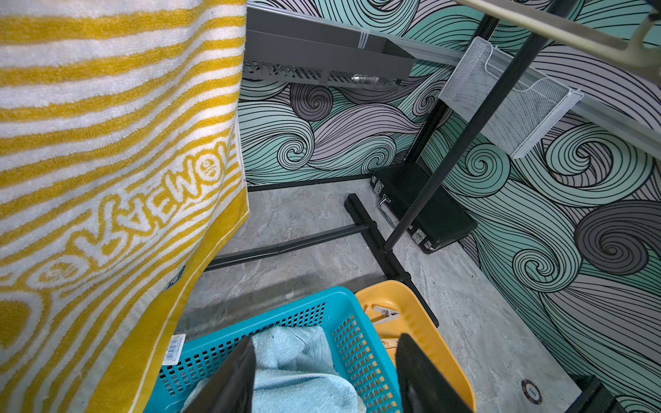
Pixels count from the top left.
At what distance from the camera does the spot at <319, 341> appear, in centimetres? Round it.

~43 centimetres

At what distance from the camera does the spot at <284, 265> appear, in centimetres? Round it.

~53 centimetres

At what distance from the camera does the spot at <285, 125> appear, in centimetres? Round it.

~62 centimetres

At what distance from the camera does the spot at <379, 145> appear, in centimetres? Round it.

~81 centimetres

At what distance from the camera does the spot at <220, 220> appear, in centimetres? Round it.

~39 centimetres

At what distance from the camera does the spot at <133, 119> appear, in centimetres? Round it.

~16 centimetres

